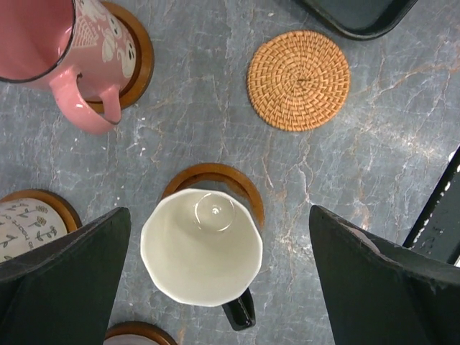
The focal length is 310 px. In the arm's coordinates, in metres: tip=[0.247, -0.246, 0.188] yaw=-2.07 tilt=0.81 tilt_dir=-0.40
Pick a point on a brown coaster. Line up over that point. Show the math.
Brown coaster: at (298, 78)
Where the gripper would land: (227, 195)
Error right in the image ≈ 0.060 m
Error up in the image ≈ 0.099 m
Image right, in the arm's axes = (cos(yaw), sin(yaw)) = (cos(-2.07), sin(-2.07)) = (-0.479, -0.878)
Image up, in the arm's axes = (-sin(yaw), cos(yaw)) = (0.878, -0.479)
Move = error right × image right + error up × image up = 0.060 × (-0.479, -0.878) + 0.099 × (0.878, -0.479) = (0.058, -0.100) m
Goal = tip + move = (0.247, -0.246) + (0.058, -0.100) = (0.305, -0.346) m
Distance to move = √(0.058² + (-0.100)²) = 0.116 m
Lined up already (within 0.02 m)? 0.116 ≥ 0.02, so no
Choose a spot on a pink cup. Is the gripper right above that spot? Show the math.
Pink cup: at (46, 44)
Where the gripper would land: (227, 195)
Error right in the image ≈ -0.176 m
Error up in the image ≈ 0.128 m
Image right, in the arm's axes = (cos(yaw), sin(yaw)) = (cos(-2.07), sin(-2.07)) = (-0.479, -0.878)
Image up, in the arm's axes = (-sin(yaw), cos(yaw)) = (0.878, -0.479)
Move = error right × image right + error up × image up = -0.176 × (-0.479, -0.878) + 0.128 × (0.878, -0.479) = (0.197, 0.093) m
Goal = tip + move = (0.247, -0.246) + (0.197, 0.093) = (0.444, -0.153) m
Distance to move = √(0.197² + 0.093²) = 0.218 m
Lined up (within 0.02 m)? 0.218 ≥ 0.02, so no
